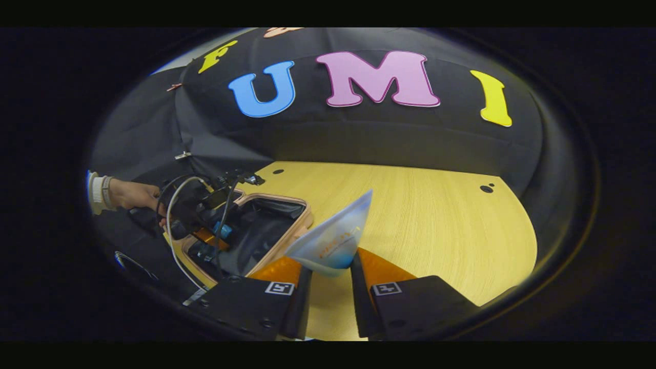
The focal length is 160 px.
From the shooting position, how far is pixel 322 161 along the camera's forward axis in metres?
0.73

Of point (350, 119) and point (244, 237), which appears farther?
point (350, 119)

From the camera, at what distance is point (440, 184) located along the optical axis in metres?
0.45

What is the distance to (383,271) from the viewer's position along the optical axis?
0.10m

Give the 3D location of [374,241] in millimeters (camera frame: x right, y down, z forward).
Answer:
(101, 109, 317)

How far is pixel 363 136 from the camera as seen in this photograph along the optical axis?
53.8 cm

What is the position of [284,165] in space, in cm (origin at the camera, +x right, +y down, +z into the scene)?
(-22.8, -18.3, 76.8)

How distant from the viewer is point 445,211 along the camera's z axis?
13.45 inches

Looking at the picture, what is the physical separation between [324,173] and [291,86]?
1.475 ft

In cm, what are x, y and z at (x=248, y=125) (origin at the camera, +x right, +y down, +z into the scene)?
(-38.6, -39.0, 59.2)

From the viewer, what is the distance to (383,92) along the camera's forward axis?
363mm

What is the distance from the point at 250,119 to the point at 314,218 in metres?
0.60

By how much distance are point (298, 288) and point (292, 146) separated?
0.70 m

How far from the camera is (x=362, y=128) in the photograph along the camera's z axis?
0.51 meters

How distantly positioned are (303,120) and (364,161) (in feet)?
1.07

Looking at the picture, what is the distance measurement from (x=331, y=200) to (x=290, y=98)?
0.48 metres

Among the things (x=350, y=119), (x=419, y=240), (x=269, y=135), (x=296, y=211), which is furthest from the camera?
(x=269, y=135)

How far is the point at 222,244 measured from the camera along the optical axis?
0.29 m

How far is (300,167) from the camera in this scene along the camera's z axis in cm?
72.0

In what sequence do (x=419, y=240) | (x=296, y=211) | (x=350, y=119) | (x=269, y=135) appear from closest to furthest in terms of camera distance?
(x=419, y=240) → (x=296, y=211) → (x=350, y=119) → (x=269, y=135)

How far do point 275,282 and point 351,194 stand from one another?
430mm

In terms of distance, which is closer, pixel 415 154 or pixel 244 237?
pixel 244 237

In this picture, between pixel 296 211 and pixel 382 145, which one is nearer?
pixel 296 211
